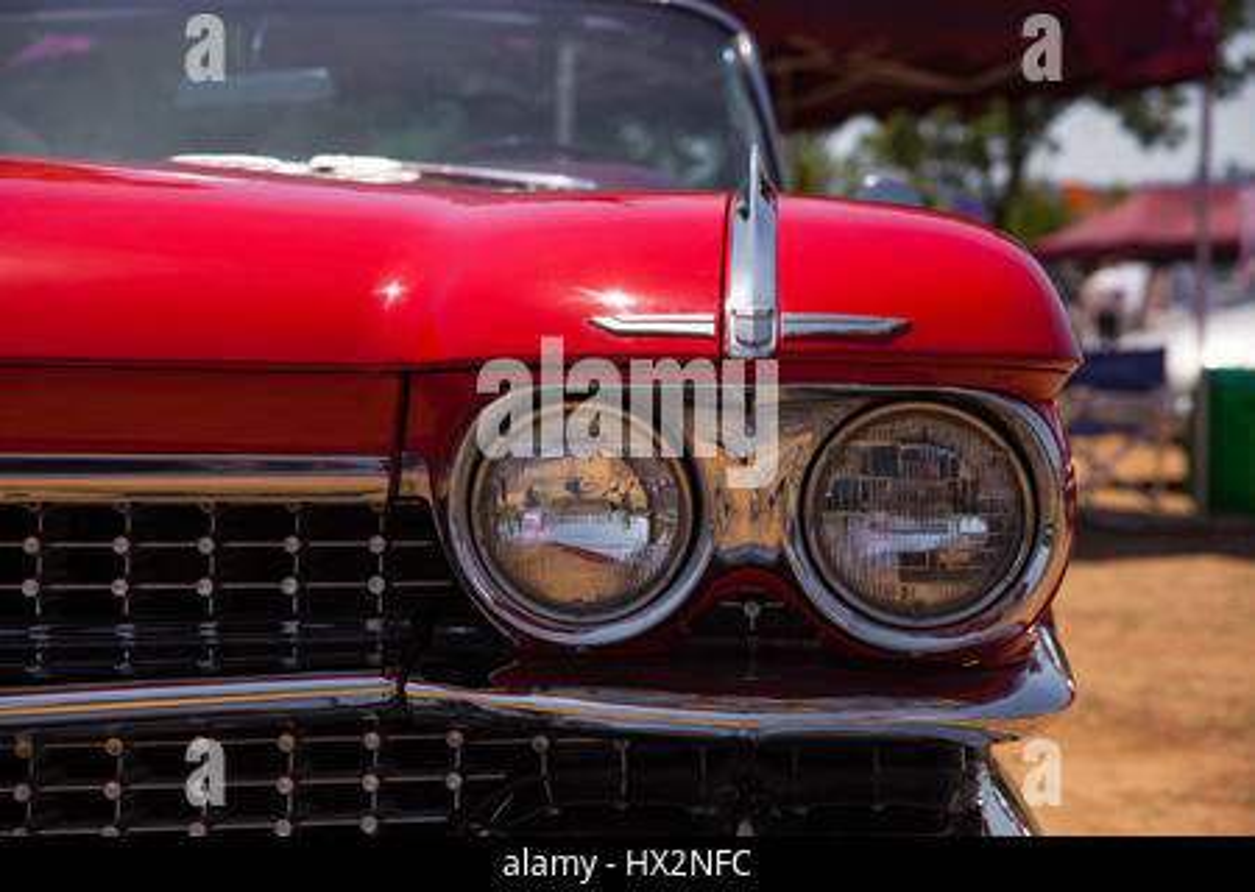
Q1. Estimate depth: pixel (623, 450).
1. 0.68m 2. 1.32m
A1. 2

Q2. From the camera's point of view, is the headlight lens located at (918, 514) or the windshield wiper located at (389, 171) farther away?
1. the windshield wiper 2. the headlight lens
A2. 1

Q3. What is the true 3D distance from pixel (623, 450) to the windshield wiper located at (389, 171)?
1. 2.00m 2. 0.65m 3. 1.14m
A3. 2

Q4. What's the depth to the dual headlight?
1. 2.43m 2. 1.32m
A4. 2

